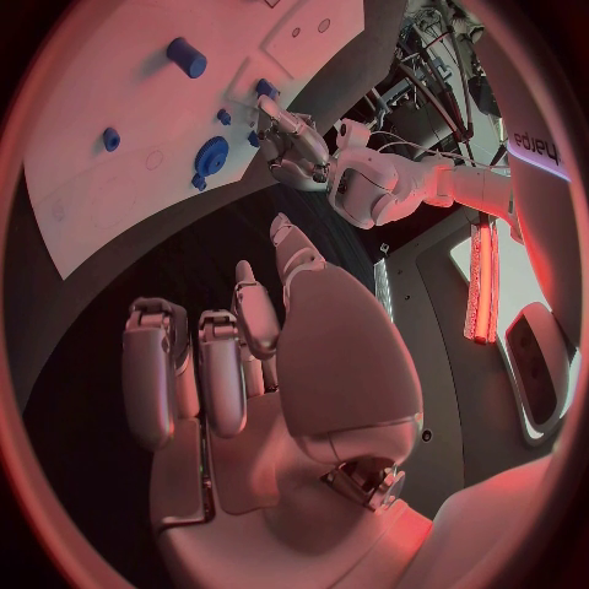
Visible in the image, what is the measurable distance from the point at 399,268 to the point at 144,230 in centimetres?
295.3

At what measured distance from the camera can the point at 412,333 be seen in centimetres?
156.7

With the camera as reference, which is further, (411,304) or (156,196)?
(411,304)

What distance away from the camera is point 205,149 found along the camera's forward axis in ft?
0.625

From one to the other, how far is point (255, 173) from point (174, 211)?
27.7cm

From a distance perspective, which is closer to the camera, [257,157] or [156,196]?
[156,196]

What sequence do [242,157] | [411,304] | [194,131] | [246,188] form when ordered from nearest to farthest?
[194,131] < [242,157] < [246,188] < [411,304]

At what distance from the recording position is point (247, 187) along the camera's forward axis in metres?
0.478

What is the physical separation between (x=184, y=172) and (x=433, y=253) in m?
2.914

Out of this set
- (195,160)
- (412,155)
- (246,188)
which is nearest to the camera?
(195,160)

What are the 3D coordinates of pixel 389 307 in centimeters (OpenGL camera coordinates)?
(138.7, -14.7, -205.7)

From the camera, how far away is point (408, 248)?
7.972ft

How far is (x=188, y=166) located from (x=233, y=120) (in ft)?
0.296

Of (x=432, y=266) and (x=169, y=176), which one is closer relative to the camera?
(x=169, y=176)

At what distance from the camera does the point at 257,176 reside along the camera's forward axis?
0.468m

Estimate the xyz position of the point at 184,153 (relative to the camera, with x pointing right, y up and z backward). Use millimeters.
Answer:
(-147, 157, -171)

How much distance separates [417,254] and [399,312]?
38.63 inches

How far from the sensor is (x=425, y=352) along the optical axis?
1333 millimetres

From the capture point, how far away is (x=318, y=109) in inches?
13.72

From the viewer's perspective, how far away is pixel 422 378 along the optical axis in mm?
1212

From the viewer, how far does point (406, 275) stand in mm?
2132

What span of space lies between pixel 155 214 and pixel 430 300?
239.8cm

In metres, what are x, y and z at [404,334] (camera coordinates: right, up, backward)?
(1.343, -0.378, -1.650)
